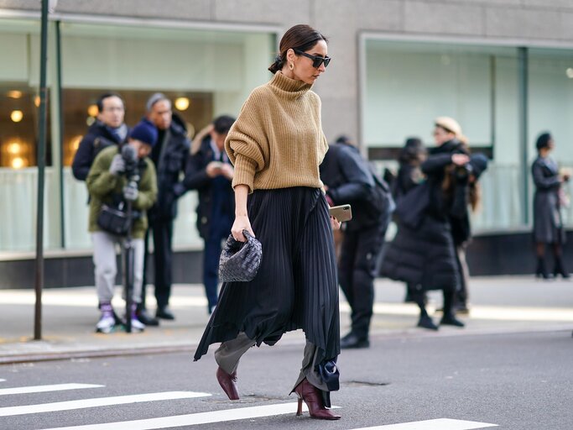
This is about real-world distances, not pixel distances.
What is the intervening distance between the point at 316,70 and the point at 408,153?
24.8 ft

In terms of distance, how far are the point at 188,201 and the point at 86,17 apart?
2.86 meters

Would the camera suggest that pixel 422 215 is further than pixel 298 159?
Yes

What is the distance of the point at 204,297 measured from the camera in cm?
1484

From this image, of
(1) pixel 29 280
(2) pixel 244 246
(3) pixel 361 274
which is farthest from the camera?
(1) pixel 29 280

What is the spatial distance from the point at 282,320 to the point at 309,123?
108cm

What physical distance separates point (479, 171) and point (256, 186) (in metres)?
5.51

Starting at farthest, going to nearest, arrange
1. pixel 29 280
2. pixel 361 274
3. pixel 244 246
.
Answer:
pixel 29 280 > pixel 361 274 > pixel 244 246

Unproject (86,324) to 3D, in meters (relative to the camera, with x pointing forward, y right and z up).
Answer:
(11.89, -1.94, -1.06)

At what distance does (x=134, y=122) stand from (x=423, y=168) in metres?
5.35

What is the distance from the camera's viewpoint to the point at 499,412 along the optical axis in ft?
21.7

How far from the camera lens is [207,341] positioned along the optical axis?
6508 mm

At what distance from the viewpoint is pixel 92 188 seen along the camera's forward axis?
11.0 m

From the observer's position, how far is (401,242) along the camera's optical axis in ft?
38.8

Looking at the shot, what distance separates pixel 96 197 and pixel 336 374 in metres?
5.12

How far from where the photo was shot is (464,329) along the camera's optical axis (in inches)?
464

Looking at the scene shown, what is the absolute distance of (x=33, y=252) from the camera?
1541 cm

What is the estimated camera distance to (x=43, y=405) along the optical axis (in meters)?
7.16

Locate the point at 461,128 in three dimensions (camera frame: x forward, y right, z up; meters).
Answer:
(18.59, 2.66, 1.31)

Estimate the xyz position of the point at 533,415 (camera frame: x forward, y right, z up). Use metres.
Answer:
(6.51, 1.31, -1.06)

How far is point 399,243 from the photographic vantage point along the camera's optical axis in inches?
466

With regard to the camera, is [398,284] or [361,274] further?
[398,284]
